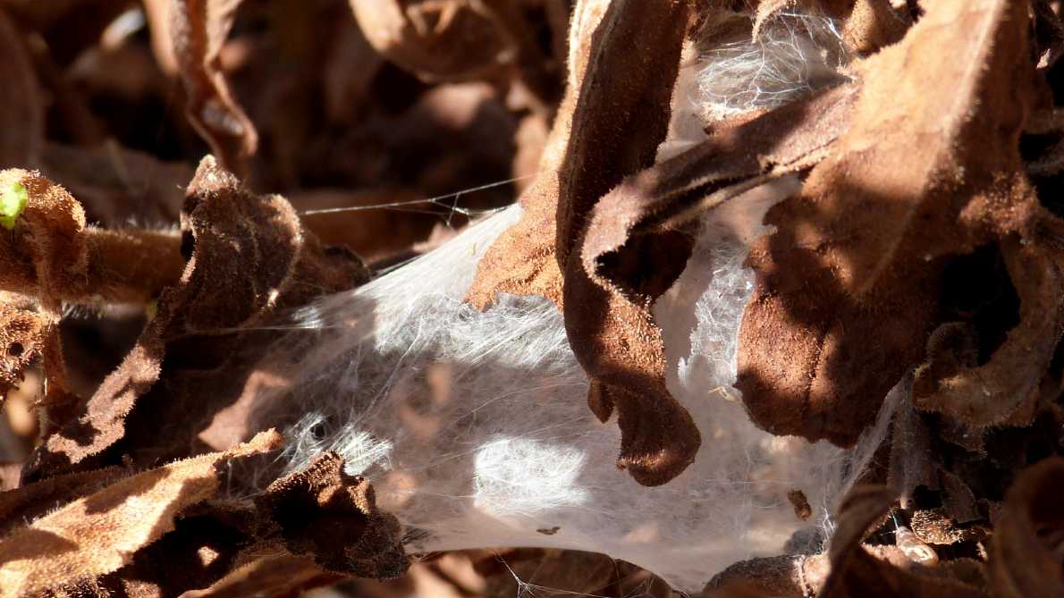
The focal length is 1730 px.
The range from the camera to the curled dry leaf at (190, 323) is 179 mm.
